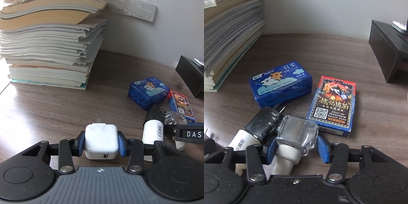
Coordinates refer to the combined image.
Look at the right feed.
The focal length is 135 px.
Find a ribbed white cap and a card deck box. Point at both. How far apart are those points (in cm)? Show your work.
Ribbed white cap: pixel (289, 154), depth ≈ 11.9 cm
Card deck box: pixel (333, 106), depth ≈ 17.6 cm
Difference across the image ≈ 7.2 cm
Depth difference = 17.6 - 11.9 = 5.7 cm
Distance = √(difference across the image² + depth difference²) = √(7.2² + 5.7²) = 9.2 cm
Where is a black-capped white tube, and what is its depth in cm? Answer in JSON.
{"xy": [257, 129], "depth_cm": 15.9}
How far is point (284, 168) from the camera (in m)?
0.114
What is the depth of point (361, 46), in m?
0.319
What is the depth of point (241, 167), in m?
0.127
